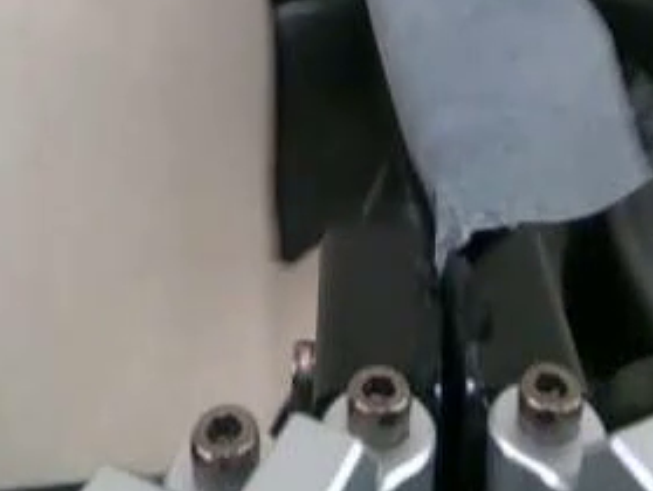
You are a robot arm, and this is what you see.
The point at (x=242, y=146) is how far from the camera? Report lengths in cm. A rough figure will do. Number only. Answer: 48
Estimate the distance between the camera and the point at (x=239, y=351). Report lengths in cm. A rough figure will do. Number only. Answer: 53
Let me check the distance from the point at (x=120, y=234) to the point at (x=242, y=146). Report lengths in cm. A rough figure will do. Number only. Answer: 9
what is distance of the point at (x=228, y=319) to the camera
Report lengths in cm. A rough figure will do. Number only. Answer: 52
Does the camera see the point at (x=8, y=104) from a shorter distance than the point at (x=150, y=370)? Yes or no? Answer: yes
What's the depth to the point at (x=76, y=167)? Report lengths in cm. A rough figure will do. Number only. Answer: 46
I'd like the distance from the camera to the point at (x=120, y=234). Report lengths in cm. A rough figure will do. Number only. Answer: 48
